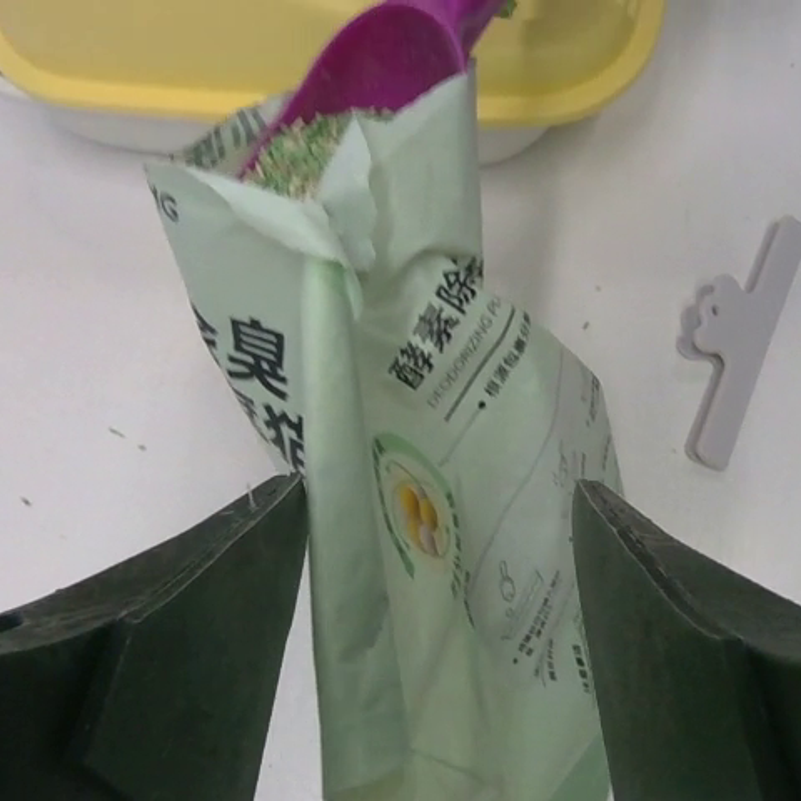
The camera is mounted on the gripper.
### Which way, and how far, should the hand shift sideways to be centered on the scoop in mm? No need to be exact.
16 mm to the left

### how much further does the gripper need to advance to be level with the scoop
(A) 150 mm
(B) 245 mm
(A)

